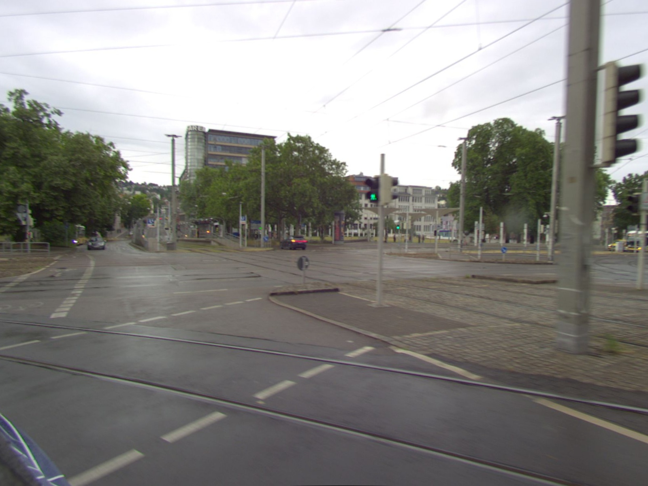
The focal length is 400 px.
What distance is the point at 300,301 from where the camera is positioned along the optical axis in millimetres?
9489

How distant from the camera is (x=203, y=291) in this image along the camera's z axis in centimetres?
1254

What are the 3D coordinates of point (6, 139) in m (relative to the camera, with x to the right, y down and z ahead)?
(-31.55, -10.02, 41.82)

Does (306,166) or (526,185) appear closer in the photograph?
(306,166)

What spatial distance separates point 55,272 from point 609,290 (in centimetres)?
2158

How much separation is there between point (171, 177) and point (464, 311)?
3890 centimetres

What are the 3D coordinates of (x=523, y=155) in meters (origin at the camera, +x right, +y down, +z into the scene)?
(34.21, -14.60, 67.76)

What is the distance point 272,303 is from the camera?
9.41m

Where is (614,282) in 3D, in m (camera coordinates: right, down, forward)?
(10.30, 1.37, 13.85)

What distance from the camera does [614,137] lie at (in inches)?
171

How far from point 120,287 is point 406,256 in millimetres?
25886

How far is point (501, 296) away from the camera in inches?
389

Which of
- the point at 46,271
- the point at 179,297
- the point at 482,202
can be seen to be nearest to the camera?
the point at 179,297

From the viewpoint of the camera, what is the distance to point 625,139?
4247 mm

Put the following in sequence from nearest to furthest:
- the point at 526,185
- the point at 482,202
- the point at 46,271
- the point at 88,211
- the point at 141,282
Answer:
the point at 141,282
the point at 46,271
the point at 88,211
the point at 526,185
the point at 482,202

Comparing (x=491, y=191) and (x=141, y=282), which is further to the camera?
(x=491, y=191)

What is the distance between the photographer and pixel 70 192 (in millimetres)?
41783

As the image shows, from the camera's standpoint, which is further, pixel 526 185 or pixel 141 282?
pixel 526 185

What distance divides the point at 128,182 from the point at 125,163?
149 inches

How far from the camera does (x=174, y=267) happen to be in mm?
21863

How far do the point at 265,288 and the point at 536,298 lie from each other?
25.1 feet

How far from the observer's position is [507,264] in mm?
26516

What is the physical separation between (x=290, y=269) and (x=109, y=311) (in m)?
11.9
